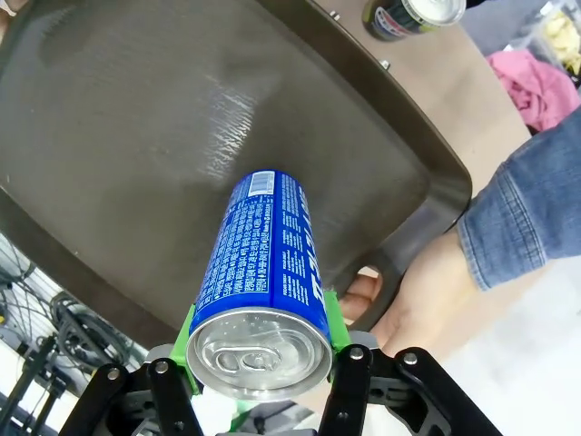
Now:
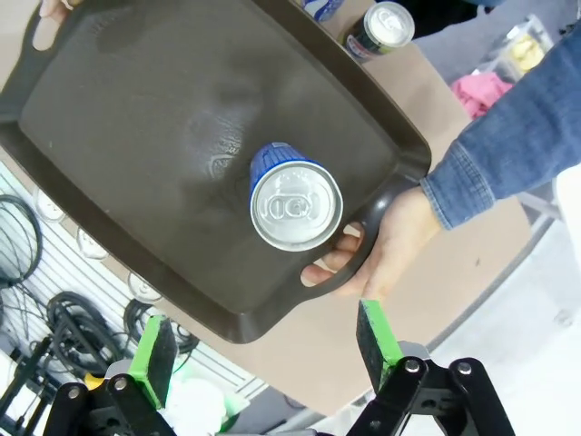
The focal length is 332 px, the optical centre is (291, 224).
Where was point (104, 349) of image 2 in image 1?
[110, 347]
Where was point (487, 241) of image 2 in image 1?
hidden
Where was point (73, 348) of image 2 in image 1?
[79, 345]
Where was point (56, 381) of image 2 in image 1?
[66, 375]
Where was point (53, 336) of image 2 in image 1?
[57, 334]
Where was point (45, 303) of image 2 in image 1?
[48, 301]
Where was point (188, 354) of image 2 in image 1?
hidden
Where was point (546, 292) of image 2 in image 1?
[570, 283]
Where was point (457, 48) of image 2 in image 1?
[487, 21]
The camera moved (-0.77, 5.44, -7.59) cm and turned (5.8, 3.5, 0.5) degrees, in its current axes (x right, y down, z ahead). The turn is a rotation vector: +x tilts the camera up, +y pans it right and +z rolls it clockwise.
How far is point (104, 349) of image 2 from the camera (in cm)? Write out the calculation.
In image 1: (110, 347)
Lens distortion: too large to triangulate
Depth ≈ 69.1 cm
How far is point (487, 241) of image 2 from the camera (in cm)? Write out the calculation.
In image 1: hidden, so can't triangulate
Depth ≈ 54.9 cm
